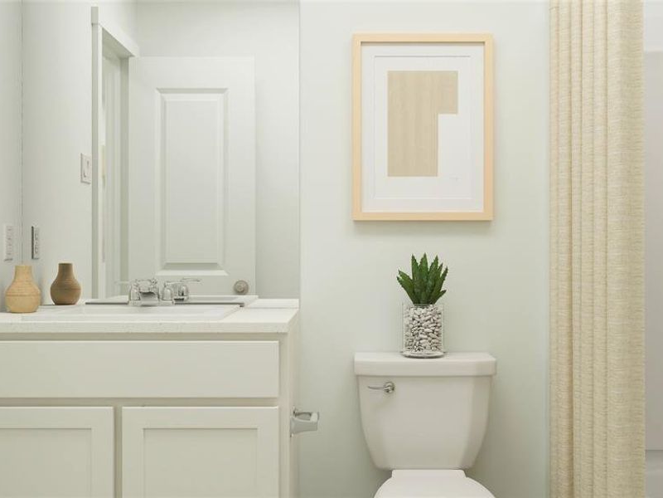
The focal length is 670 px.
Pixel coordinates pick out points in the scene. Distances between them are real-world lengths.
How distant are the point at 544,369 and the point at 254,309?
0.92 meters

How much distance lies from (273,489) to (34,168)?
1.23 meters

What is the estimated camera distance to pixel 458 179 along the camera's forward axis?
207 centimetres

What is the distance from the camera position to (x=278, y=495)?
168 cm

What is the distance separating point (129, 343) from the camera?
5.49 feet

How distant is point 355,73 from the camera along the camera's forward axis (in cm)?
206

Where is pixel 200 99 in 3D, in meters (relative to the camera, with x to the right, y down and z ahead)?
(-0.41, -0.47, 2.12)

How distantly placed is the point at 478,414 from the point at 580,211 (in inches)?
25.0

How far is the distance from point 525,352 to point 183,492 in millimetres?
1096

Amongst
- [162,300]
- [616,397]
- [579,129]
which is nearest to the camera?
[616,397]

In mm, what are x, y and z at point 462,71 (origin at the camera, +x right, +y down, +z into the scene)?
(404, -547, 2072)

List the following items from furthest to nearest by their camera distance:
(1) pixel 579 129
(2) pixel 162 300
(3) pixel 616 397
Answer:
(2) pixel 162 300 → (1) pixel 579 129 → (3) pixel 616 397

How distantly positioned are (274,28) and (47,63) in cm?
71

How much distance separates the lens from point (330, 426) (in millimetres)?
2102

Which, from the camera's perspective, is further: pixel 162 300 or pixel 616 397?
pixel 162 300

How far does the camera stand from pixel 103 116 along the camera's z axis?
7.02 feet

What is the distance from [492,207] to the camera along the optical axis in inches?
81.5

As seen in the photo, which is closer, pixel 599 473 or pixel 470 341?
pixel 599 473

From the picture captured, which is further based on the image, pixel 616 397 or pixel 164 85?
pixel 164 85

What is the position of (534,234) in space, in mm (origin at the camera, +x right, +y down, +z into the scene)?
(632, -45, 2084)

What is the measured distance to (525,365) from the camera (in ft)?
6.87

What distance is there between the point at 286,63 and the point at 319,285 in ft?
2.32

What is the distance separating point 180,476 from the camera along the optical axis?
1669mm
